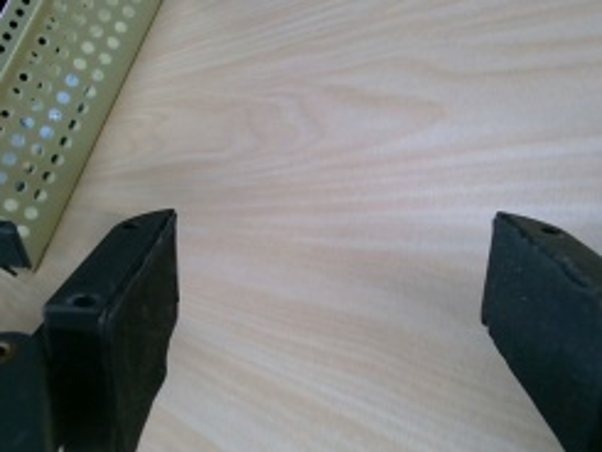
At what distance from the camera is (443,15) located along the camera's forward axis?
0.20 meters

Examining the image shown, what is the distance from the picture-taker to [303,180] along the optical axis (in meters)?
0.22

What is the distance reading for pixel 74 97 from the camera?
1.325 ft

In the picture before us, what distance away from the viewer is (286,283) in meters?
0.20

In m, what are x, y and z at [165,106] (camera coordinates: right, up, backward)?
(-0.091, 0.080, -0.352)

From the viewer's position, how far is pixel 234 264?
0.23 m

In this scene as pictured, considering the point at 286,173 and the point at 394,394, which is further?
the point at 286,173

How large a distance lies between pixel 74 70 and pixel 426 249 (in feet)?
1.12

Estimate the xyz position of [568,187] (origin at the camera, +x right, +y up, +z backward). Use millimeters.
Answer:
(71, 10, -143)

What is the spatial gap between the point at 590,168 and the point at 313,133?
115 mm

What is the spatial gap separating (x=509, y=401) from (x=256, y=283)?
110mm

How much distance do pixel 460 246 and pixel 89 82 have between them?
351 mm

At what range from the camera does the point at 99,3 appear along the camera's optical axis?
1.339 feet

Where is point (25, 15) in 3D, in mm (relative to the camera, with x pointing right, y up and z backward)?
(-291, 222, -542)

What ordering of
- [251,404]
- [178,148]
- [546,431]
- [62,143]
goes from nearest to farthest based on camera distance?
[546,431], [251,404], [178,148], [62,143]

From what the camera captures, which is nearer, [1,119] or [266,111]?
[266,111]

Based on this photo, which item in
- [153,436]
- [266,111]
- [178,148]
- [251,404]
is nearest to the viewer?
[251,404]

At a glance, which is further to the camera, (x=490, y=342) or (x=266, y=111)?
(x=266, y=111)

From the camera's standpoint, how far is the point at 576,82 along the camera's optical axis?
15.3 centimetres

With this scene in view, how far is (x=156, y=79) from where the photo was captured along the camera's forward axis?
1.255ft

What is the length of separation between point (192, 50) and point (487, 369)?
0.29 metres

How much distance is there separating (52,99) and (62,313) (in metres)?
0.38

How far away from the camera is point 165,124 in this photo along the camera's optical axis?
34.0 centimetres
